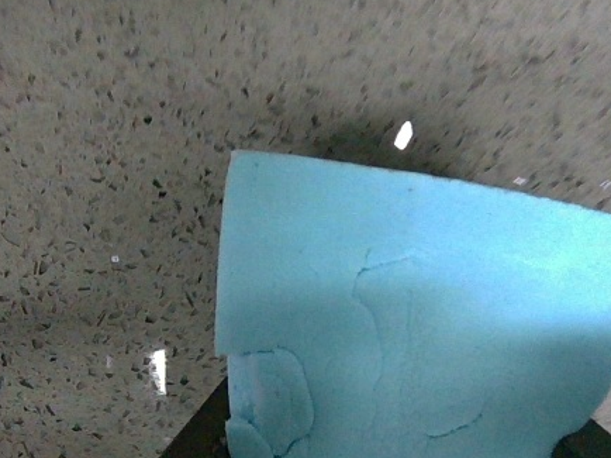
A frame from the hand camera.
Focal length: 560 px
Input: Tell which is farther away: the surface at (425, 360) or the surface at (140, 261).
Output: Of the two, the surface at (425, 360) and the surface at (140, 261), the farther is the surface at (140, 261).
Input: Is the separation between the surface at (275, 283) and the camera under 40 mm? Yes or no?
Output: No
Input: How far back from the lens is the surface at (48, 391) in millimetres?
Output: Along the camera's viewing axis, the surface at (48, 391) is 138 mm out.
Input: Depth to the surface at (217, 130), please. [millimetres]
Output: From the lens, the surface at (217, 130) is about 140 mm away.
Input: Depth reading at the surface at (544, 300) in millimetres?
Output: In camera coordinates, the surface at (544, 300) has a depth of 73 mm.
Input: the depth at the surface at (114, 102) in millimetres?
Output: In this image, the depth of the surface at (114, 102) is roughly 138 mm.
